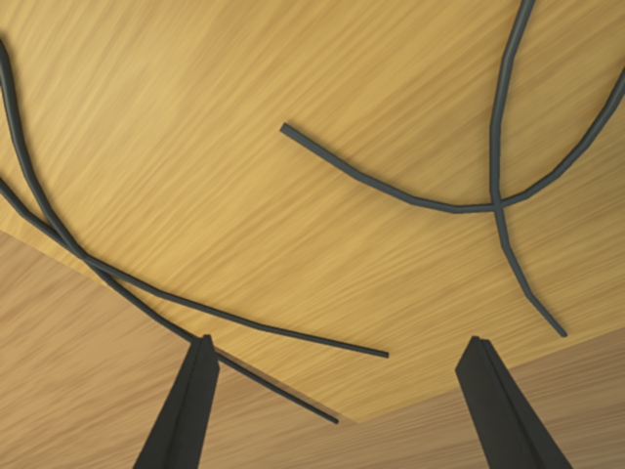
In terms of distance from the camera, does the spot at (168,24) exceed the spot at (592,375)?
no
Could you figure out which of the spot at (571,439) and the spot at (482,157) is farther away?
the spot at (571,439)
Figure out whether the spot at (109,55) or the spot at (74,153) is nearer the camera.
the spot at (109,55)
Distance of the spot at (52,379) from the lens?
roughly 26.1 cm
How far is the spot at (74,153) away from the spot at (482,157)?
roughly 17.3 cm
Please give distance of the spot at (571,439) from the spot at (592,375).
roughly 12.0 cm
